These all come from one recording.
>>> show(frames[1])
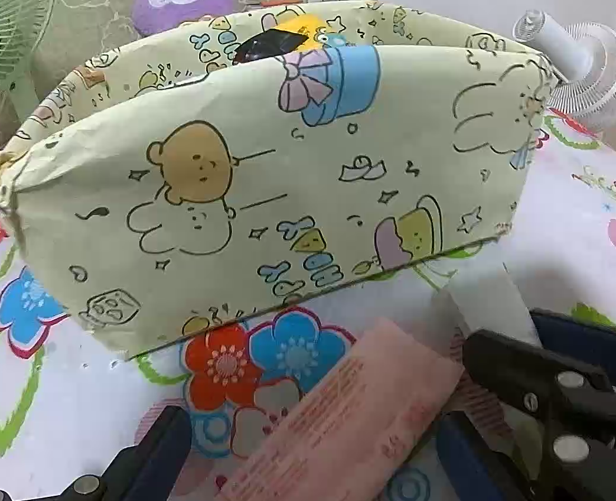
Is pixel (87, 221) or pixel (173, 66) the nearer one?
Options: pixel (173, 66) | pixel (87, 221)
pixel (87, 221)
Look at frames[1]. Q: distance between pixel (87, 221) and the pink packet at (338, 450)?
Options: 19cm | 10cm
10cm
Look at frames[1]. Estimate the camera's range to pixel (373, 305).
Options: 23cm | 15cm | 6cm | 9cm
15cm
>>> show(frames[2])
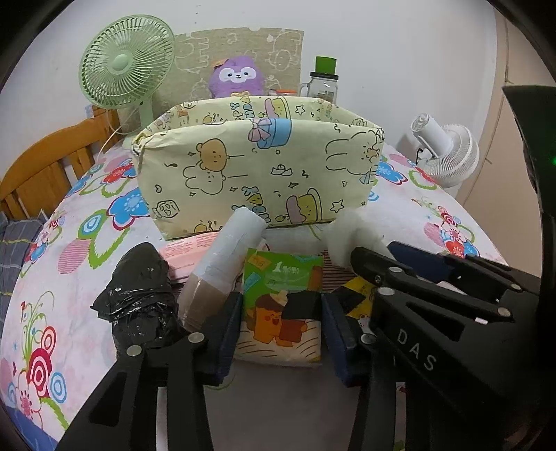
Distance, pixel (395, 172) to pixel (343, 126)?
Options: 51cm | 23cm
23cm
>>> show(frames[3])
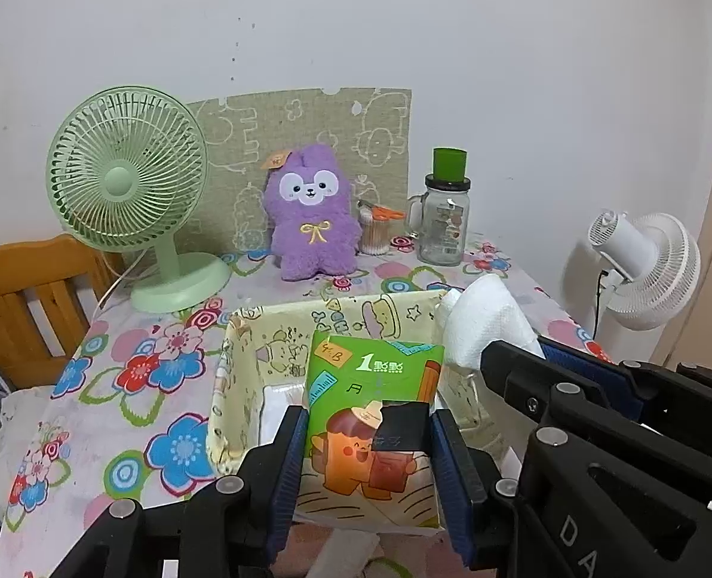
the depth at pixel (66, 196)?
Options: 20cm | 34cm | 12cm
34cm
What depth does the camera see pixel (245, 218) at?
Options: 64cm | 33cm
64cm
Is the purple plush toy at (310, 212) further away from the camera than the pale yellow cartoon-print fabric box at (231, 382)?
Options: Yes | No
Yes
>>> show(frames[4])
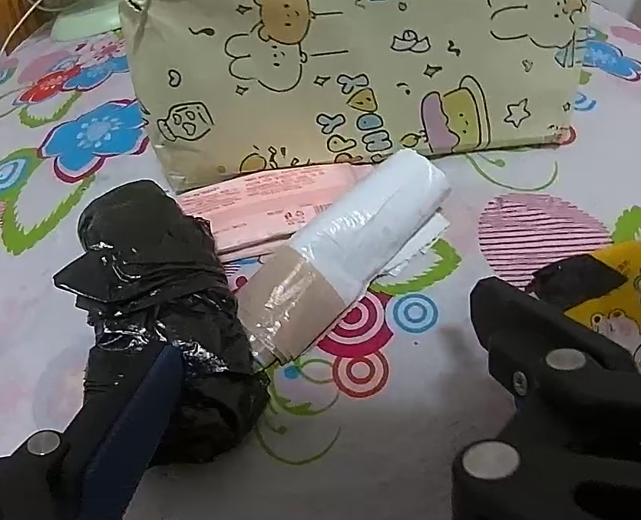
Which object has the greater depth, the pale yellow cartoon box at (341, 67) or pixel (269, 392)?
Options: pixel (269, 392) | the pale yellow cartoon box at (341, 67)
the pale yellow cartoon box at (341, 67)
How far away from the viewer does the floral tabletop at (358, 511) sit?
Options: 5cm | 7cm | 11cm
11cm
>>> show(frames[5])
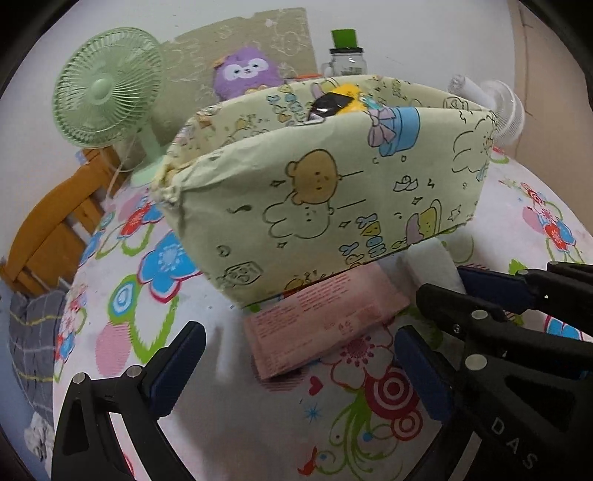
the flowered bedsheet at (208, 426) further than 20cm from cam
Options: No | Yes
No
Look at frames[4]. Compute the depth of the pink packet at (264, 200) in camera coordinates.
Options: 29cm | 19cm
19cm
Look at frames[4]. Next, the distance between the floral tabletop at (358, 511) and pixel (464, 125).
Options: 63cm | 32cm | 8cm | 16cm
16cm
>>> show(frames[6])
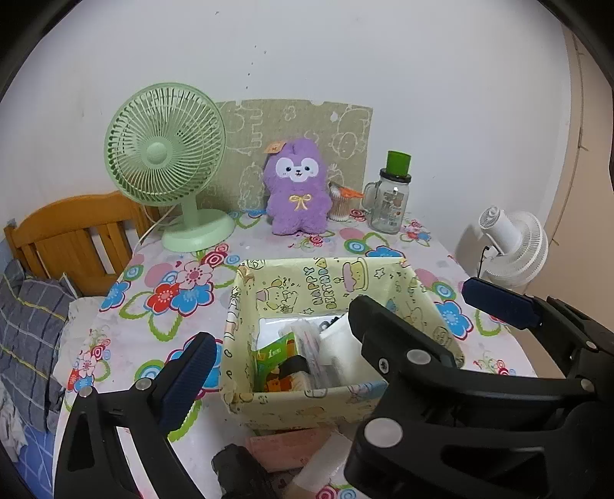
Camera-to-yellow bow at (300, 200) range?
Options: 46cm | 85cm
46cm
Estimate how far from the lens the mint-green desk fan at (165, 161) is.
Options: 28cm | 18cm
28cm
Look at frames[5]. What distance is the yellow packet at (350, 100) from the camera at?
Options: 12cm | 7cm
12cm
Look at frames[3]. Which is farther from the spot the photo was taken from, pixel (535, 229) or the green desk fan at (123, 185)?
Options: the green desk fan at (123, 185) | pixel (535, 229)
pixel (535, 229)
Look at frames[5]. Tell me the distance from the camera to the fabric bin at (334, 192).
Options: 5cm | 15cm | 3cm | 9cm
9cm
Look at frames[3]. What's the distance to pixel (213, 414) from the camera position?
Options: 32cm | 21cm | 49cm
21cm
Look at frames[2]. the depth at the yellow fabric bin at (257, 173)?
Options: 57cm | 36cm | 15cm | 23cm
15cm
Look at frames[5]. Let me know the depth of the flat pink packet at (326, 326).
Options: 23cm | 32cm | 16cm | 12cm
12cm
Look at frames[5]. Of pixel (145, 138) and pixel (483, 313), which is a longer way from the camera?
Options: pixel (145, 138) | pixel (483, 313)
pixel (145, 138)
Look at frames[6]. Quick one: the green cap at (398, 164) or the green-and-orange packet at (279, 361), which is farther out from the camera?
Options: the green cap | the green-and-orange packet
the green cap
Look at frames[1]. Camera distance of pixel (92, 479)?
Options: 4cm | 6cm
6cm
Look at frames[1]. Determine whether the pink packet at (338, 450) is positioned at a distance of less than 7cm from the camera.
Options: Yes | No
No
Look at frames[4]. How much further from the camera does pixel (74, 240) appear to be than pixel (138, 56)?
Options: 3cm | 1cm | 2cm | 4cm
4cm
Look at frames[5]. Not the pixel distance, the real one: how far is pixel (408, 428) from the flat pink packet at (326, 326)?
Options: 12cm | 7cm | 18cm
7cm
